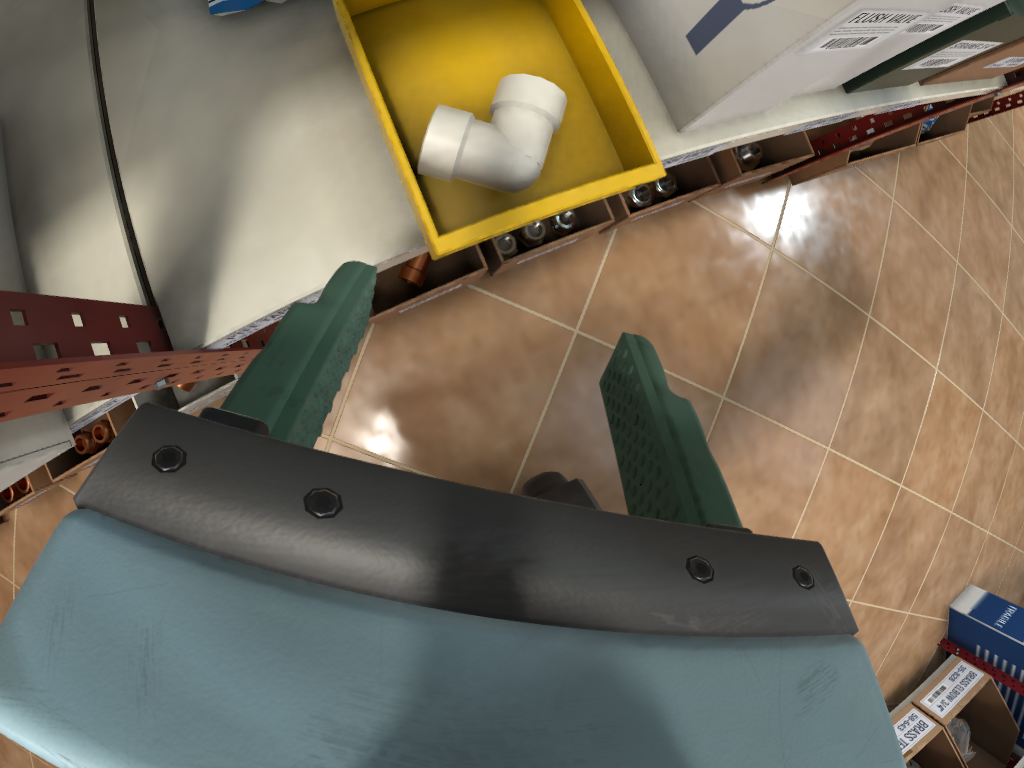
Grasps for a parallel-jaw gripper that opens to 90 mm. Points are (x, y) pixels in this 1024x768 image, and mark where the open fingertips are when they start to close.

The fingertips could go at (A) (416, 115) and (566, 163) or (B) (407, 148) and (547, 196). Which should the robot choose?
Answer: A

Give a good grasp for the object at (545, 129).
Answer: [[414, 121], [560, 166]]

